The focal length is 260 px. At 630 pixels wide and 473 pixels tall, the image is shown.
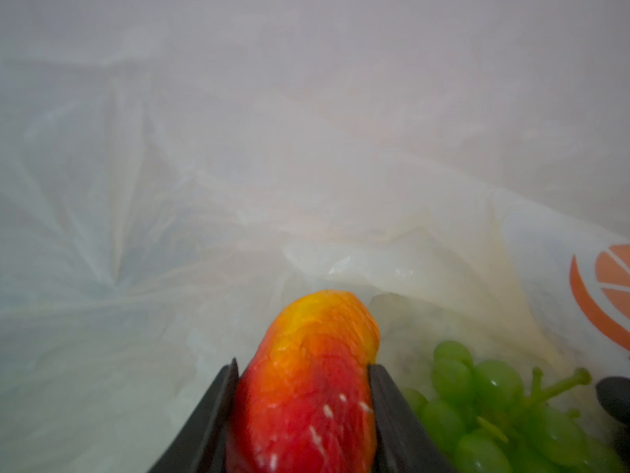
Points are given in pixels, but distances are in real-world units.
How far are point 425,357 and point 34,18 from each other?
48.4 cm

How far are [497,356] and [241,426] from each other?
0.495 ft

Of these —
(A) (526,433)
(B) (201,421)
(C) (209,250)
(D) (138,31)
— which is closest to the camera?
(B) (201,421)

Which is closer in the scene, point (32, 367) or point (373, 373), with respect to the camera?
point (373, 373)

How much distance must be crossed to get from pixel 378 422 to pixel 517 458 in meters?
0.09

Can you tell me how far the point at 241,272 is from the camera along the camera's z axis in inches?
8.50

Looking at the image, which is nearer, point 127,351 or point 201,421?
point 201,421

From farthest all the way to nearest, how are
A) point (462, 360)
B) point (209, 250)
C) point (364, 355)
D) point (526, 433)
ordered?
point (209, 250) > point (462, 360) > point (526, 433) > point (364, 355)

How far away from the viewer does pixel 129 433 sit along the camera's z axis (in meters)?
0.16

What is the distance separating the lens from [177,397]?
168 millimetres

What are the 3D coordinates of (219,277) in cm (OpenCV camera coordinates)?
(-8.0, 3.1, 21.6)

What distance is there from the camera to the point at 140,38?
316mm

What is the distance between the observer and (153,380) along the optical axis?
0.575ft

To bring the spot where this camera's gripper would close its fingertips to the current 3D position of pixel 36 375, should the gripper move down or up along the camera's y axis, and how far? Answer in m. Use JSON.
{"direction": "down", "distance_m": 0.047}

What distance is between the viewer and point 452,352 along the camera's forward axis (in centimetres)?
14.8

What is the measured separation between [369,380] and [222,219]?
0.714 ft

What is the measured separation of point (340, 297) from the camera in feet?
0.33

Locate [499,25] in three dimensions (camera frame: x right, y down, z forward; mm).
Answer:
(196, -209, 287)

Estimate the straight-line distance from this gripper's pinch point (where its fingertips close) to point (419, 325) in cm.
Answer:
10.2

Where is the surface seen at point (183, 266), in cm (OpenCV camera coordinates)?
(-11.7, 2.4, 22.9)

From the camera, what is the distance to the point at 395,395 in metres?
0.07

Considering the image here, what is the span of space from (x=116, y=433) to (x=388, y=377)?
7.23 inches

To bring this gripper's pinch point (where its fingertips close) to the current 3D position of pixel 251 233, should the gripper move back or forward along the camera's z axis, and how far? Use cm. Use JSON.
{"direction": "forward", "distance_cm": 15.0}

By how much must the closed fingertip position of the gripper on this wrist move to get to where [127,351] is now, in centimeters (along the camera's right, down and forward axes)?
(-13.4, 3.0, 9.3)

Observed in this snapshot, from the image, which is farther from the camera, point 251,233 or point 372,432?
point 251,233

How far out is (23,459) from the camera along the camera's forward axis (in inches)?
6.23

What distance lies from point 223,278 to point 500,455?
0.19 meters
